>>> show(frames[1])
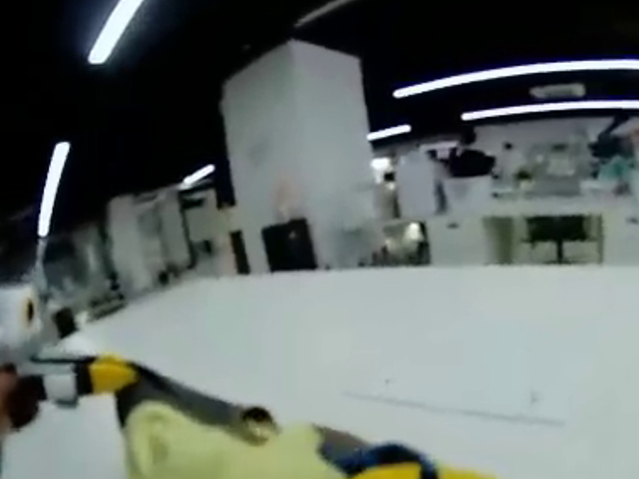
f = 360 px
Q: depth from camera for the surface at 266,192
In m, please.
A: Approx. 3.10 m.
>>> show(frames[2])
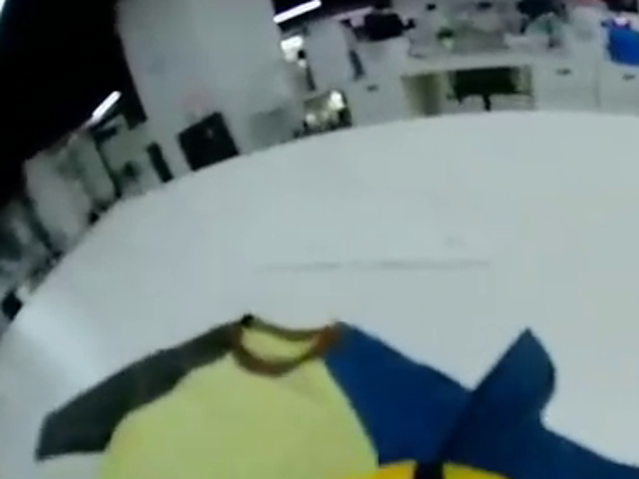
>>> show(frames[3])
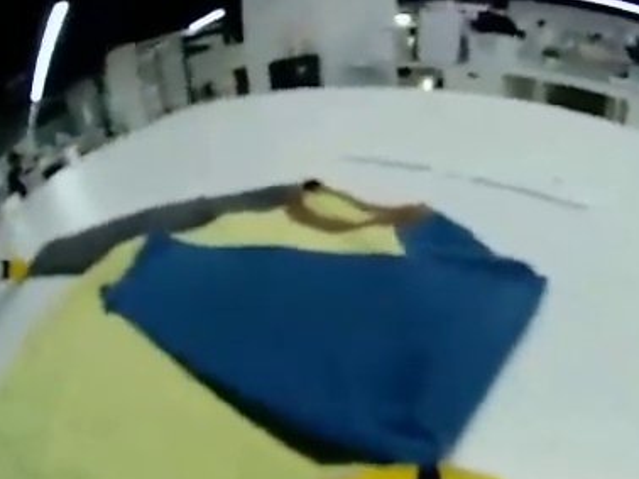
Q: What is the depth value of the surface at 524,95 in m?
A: Approx. 2.17 m.
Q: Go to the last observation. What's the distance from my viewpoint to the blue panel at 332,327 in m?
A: Approx. 0.18 m.
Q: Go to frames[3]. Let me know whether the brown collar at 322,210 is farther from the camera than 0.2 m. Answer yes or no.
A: Yes.
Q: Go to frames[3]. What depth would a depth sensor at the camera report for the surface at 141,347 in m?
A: Approx. 0.20 m.
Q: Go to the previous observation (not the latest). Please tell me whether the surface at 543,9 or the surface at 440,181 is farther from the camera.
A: The surface at 543,9.
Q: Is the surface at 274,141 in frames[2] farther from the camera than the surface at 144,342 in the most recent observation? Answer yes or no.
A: Yes.
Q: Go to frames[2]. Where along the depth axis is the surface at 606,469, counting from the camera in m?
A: Approx. 0.12 m.
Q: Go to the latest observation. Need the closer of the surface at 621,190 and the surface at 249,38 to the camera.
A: The surface at 621,190.
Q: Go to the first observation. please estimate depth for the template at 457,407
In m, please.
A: Approx. 0.35 m.
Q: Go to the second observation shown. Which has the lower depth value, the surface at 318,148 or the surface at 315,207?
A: The surface at 315,207.
